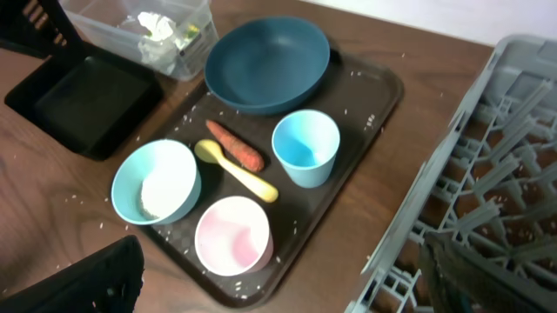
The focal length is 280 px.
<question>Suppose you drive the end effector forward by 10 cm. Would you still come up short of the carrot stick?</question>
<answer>Yes.</answer>
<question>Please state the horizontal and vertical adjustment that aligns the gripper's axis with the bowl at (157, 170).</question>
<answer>Left: 17.8 cm, then down: 12.5 cm.</answer>
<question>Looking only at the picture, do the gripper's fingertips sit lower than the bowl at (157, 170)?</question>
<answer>Yes.</answer>
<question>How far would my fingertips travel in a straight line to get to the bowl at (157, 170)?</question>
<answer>37.1 cm.</answer>
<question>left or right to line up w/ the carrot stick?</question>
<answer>Left.</answer>
